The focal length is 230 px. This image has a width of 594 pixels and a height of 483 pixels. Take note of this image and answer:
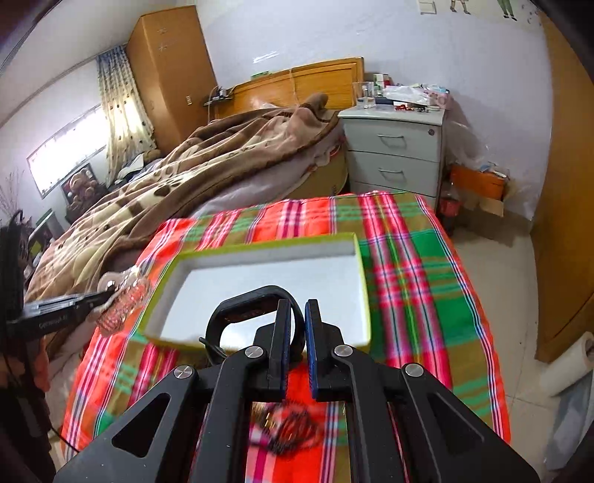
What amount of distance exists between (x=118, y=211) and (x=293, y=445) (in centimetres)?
112.9

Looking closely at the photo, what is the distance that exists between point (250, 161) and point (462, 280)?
664mm

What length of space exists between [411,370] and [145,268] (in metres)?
0.47

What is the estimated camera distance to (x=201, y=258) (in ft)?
1.12

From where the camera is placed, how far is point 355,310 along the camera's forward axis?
0.24 m

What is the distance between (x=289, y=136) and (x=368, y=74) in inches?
27.22

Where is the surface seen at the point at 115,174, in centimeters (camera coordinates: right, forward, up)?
(-190.3, 176.7, 79.5)

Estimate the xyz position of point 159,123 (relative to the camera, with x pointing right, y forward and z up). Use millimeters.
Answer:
(-1380, 1754, 1270)

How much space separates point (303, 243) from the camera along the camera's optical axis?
305 millimetres

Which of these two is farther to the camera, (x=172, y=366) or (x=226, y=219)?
(x=226, y=219)

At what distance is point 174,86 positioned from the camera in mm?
1410

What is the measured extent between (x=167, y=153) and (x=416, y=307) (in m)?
2.54

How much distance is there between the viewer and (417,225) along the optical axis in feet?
1.04

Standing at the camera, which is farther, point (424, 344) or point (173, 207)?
point (173, 207)

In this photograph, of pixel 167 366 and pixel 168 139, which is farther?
pixel 168 139

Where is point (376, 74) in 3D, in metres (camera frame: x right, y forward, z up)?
(0.434, 0.901, 0.934)

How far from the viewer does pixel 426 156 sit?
0.68 m

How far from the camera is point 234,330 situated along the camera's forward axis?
0.821 feet

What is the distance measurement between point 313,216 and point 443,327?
26.2 cm

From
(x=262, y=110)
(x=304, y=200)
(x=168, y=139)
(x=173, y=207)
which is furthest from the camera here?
(x=168, y=139)

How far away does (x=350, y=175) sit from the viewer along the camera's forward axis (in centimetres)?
93.8

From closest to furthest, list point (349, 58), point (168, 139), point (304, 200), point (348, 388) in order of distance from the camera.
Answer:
point (348, 388) → point (304, 200) → point (349, 58) → point (168, 139)

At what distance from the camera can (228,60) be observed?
1.43m
